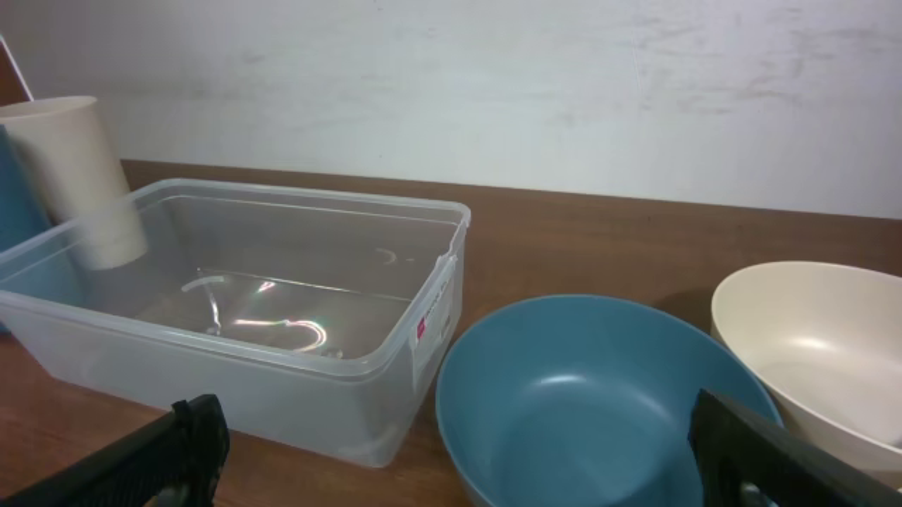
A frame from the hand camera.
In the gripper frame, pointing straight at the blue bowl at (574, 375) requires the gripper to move down.
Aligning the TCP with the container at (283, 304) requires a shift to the left.
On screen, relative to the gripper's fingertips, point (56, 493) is lower.
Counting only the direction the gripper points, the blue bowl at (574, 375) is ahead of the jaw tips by 178mm.
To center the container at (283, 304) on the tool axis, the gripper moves 153mm left and 149mm down.
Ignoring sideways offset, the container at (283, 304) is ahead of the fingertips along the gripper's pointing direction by 292mm.
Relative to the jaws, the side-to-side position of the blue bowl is 86mm right.
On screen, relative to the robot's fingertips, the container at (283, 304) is higher.
